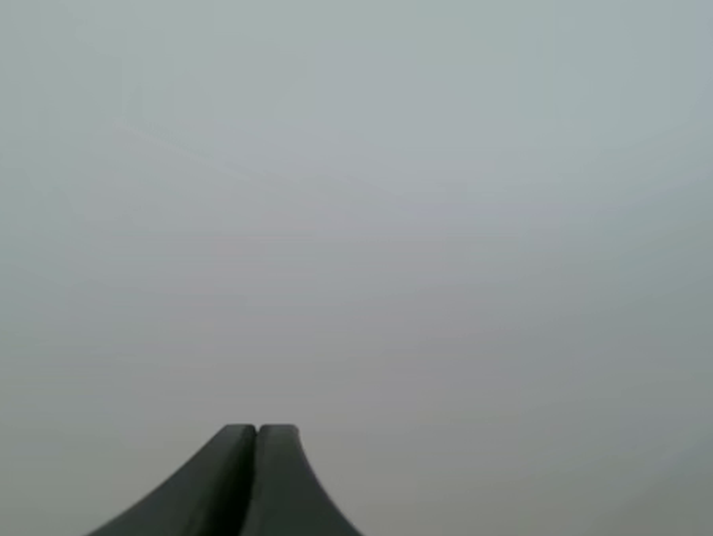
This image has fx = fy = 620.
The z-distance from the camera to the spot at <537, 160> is 0.47 metres.
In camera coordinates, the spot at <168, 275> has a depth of 0.45 metres.
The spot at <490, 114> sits 0.47 metres from the camera.
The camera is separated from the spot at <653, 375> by 0.47 metres.
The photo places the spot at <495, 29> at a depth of 0.48 metres.
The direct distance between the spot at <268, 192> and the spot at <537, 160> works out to 0.20 metres.
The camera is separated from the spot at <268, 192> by 0.45 metres.
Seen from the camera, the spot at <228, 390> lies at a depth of 0.44 metres.
